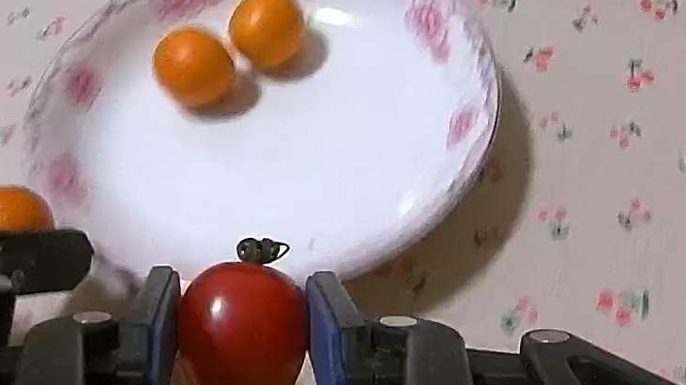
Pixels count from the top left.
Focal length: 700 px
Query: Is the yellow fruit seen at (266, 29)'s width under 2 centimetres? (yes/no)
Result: no
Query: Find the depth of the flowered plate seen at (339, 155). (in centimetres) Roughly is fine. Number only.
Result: 27
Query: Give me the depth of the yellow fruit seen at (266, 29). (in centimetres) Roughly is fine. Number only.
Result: 30
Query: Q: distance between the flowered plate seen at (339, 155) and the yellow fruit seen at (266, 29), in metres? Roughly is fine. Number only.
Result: 0.06
